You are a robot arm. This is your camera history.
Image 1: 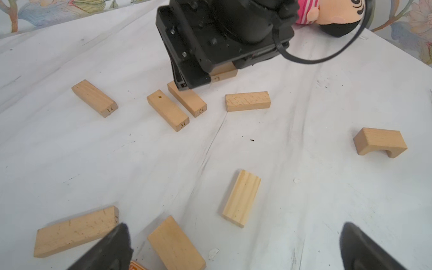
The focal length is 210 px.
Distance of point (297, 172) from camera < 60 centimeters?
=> yes
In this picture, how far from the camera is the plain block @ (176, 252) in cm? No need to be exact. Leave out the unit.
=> 23
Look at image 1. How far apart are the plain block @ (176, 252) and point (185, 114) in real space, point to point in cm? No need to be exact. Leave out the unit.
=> 19
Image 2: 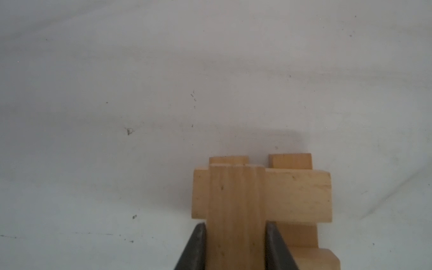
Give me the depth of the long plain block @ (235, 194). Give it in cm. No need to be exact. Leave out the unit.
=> 9
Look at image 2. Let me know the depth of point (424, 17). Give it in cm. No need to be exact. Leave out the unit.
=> 14
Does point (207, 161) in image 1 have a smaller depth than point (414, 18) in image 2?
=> no
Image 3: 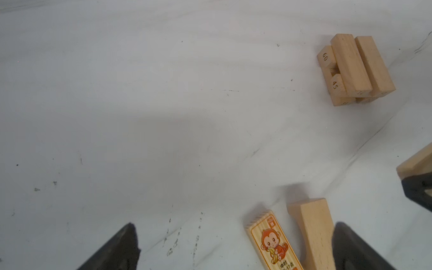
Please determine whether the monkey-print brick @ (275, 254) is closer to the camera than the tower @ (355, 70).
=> yes
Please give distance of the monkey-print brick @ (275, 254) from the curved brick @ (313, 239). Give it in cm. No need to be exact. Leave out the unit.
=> 4
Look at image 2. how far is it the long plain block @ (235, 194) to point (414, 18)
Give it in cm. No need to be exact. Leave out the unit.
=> 18
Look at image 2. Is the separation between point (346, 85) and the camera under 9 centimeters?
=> no
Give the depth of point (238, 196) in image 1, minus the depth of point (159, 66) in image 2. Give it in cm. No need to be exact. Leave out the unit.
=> 12
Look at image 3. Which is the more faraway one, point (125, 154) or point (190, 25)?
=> point (190, 25)
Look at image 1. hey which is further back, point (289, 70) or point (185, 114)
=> point (289, 70)
